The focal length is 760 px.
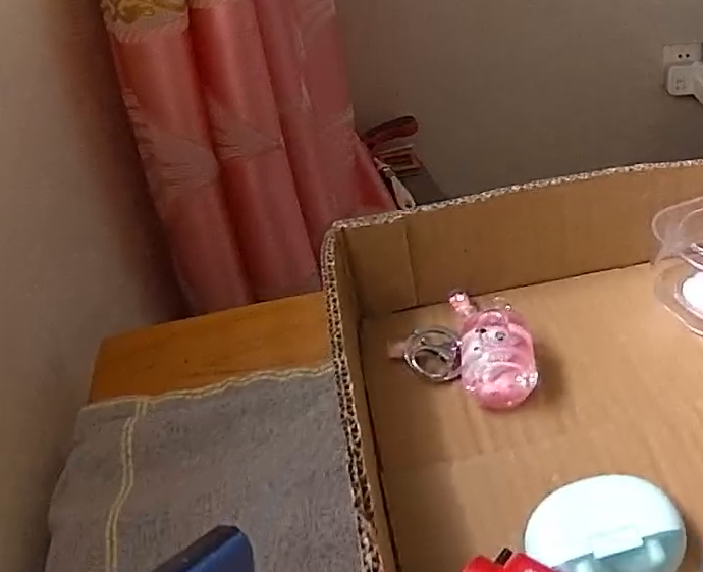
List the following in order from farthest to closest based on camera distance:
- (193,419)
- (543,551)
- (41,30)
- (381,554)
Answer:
(41,30)
(193,419)
(543,551)
(381,554)

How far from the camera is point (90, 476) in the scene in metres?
0.36

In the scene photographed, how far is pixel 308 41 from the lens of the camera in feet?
2.99

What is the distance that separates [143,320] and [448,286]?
1.049 feet

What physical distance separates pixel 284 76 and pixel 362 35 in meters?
0.61

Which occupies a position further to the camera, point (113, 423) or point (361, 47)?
point (361, 47)

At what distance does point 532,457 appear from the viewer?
11.99 inches

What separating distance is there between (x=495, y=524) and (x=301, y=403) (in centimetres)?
12.9

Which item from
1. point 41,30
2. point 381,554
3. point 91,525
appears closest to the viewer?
point 381,554

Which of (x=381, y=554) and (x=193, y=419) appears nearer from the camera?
(x=381, y=554)

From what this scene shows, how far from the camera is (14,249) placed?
41.2cm

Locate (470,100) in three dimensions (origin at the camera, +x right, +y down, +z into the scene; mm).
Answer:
(203, -331, 1314)

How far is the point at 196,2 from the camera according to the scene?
545mm

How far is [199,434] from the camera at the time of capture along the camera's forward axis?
0.37 metres

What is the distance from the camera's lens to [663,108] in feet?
4.39

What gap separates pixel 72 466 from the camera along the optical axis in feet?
1.22

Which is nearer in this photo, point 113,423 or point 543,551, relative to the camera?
point 543,551

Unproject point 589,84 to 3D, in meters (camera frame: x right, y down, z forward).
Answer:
(0.423, -0.377, 1.311)

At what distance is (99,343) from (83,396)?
5.8cm

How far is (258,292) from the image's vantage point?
0.69 meters

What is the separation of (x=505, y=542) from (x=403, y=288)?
0.525ft

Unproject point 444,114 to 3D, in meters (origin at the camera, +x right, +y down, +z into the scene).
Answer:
(0.159, -0.306, 1.325)

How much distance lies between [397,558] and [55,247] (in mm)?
318
